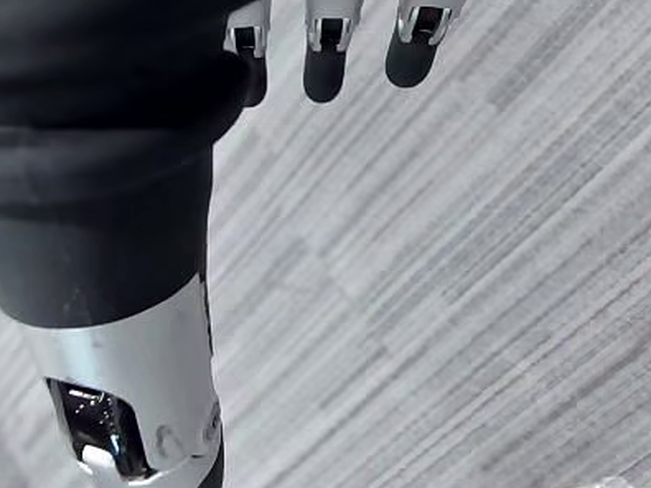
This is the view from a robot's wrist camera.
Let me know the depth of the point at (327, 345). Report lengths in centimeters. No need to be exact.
76 centimeters
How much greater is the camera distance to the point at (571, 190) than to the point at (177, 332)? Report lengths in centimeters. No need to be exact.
56 centimeters
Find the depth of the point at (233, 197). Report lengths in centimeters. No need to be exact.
94 centimeters
